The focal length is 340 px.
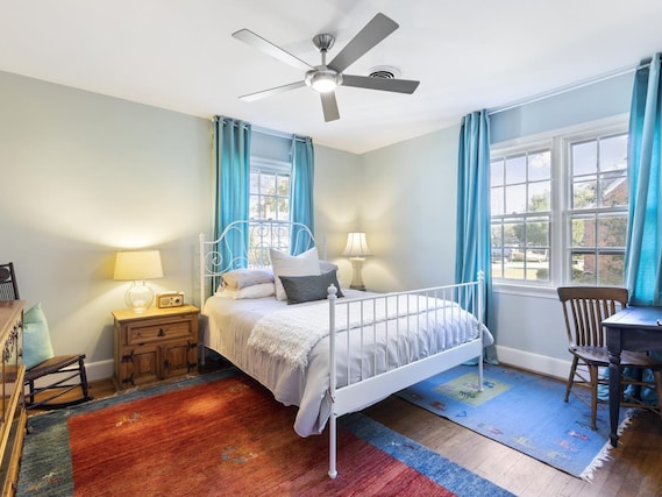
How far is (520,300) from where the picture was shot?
134 inches

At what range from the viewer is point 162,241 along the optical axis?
3.42 m

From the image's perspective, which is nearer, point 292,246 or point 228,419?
point 228,419

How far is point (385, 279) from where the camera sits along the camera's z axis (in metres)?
4.78

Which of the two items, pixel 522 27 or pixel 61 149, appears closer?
pixel 522 27

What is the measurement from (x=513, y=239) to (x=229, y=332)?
2905 mm

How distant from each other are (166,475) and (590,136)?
4.04 m

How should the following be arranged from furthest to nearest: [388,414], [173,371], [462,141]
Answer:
[462,141], [173,371], [388,414]

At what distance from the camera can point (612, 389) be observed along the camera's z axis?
2.15m

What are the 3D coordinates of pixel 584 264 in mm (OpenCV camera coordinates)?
(2279, 147, 3106)

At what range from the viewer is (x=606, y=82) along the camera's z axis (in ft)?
9.45

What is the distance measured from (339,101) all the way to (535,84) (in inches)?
67.5

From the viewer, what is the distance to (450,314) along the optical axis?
2694 millimetres

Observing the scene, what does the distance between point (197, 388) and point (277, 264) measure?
1.29 meters

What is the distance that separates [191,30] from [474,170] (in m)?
2.79

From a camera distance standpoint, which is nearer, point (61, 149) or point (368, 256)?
point (61, 149)

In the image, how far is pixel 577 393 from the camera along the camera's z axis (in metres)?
2.80

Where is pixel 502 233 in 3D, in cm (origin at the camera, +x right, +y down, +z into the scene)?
(179, -16, 362)

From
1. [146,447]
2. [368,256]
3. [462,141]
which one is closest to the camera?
[146,447]

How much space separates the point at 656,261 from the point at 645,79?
139 centimetres

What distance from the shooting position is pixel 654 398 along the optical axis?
2.53 metres

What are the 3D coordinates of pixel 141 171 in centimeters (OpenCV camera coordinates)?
(-183, -74, 329)

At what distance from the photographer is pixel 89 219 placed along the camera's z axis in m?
3.02
